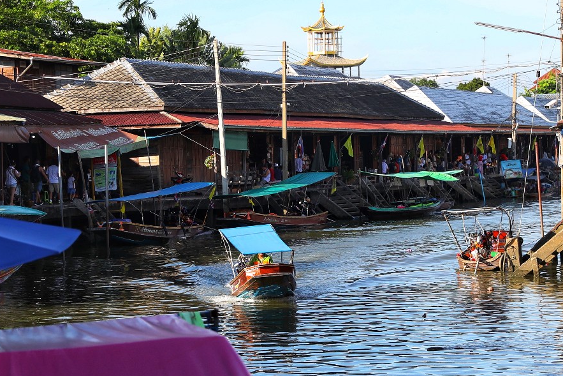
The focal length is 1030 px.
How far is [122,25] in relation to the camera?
184ft

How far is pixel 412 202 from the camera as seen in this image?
4478cm

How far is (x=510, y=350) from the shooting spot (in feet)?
57.3

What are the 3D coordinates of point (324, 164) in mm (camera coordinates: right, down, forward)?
(1973, -1077, 47195)

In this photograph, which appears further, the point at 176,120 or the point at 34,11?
the point at 34,11

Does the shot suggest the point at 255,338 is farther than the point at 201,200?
No

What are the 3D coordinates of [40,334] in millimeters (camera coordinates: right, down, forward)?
(-1501, 913, 6437)

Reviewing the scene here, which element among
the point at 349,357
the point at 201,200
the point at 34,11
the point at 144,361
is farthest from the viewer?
the point at 34,11

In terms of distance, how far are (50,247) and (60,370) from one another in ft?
4.19

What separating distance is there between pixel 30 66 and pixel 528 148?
24741mm

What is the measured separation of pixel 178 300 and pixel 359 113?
96.2ft

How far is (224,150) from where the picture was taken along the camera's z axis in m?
39.1

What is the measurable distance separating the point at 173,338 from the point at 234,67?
175ft

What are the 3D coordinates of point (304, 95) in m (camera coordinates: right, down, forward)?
(1.11, -4.47, 50.03)

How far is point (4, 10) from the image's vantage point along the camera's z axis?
48.1 metres

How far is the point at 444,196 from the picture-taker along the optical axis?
48.6 m

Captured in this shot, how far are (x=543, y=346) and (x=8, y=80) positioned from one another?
2781 centimetres

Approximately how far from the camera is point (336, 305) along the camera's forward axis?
2268 cm

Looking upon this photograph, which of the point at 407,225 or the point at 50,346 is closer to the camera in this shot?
the point at 50,346

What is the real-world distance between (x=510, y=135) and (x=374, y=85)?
8.69 meters

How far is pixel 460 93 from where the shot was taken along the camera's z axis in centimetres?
6382

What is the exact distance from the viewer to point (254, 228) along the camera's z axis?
81.1 ft

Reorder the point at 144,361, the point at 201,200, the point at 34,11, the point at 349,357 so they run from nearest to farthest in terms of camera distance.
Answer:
the point at 144,361, the point at 349,357, the point at 201,200, the point at 34,11
